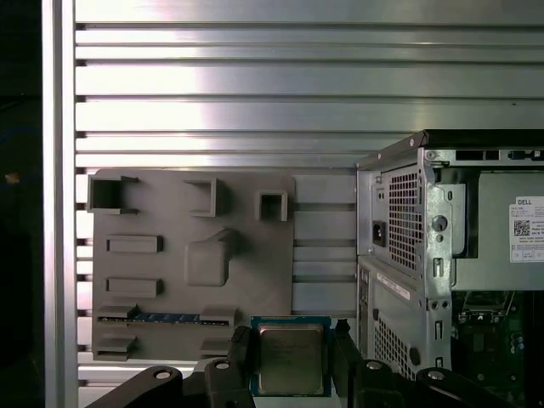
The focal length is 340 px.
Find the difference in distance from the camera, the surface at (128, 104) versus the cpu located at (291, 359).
0.222 m
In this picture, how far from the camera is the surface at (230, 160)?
0.373 m
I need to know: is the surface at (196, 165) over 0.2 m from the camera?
Yes
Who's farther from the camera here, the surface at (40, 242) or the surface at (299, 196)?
The surface at (40, 242)
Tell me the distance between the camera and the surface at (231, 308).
0.368 m
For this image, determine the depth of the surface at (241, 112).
0.372 m
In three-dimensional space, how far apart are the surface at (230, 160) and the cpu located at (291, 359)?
0.259 m
